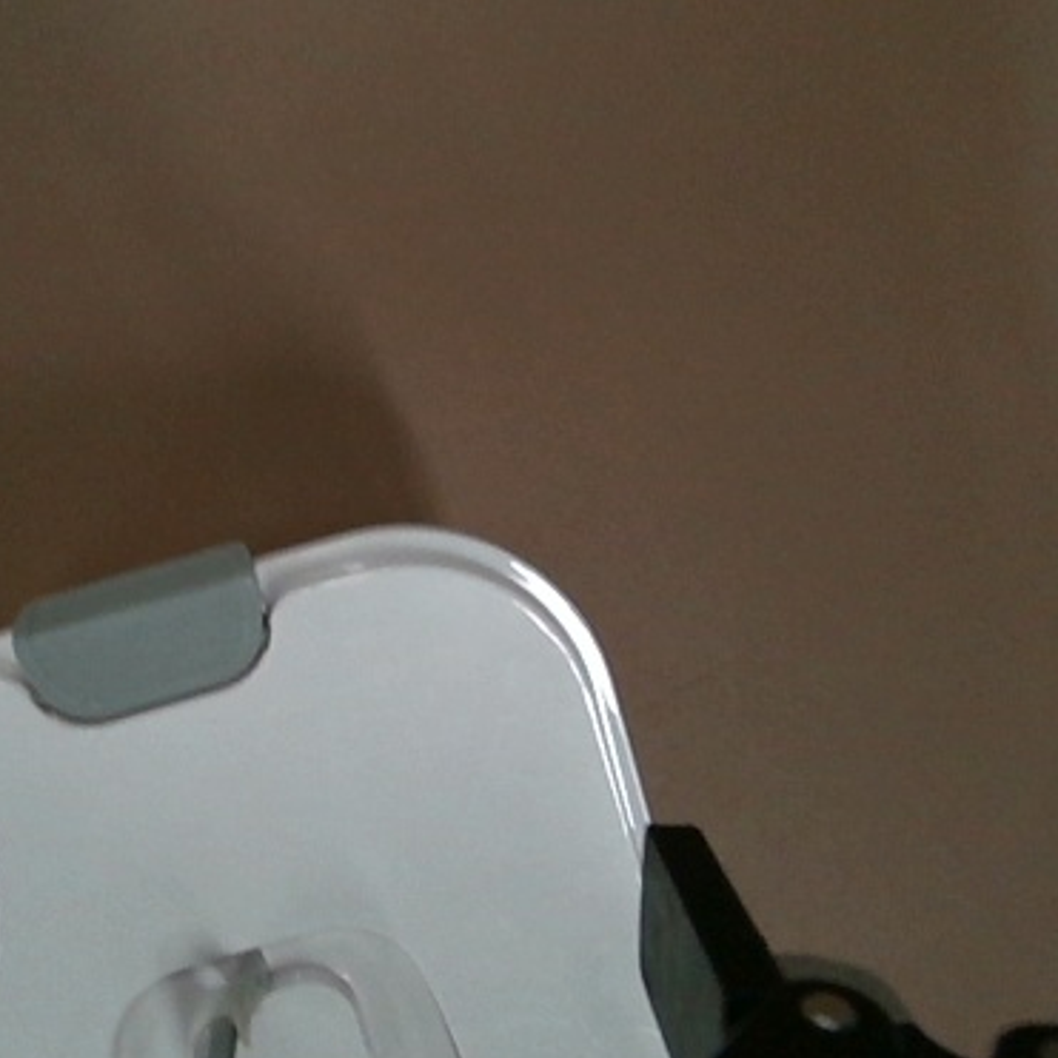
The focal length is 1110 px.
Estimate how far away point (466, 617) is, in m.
0.297
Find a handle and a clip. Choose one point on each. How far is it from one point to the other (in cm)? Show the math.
Handle: pixel (292, 1053), depth ~ 31.1 cm
Clip: pixel (138, 634), depth ~ 28.6 cm
Offset across the image ~ 12.8 cm
Depth offset = 31.1 - 28.6 = 2.5 cm
Total distance = sqrt(offset across the image**2 + depth offset**2) = sqrt(12.8**2 + 2.5**2) = 13.0 cm
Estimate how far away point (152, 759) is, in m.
0.295
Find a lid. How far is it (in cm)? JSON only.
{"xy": [377, 742], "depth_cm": 29.9}
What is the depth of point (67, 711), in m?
0.288
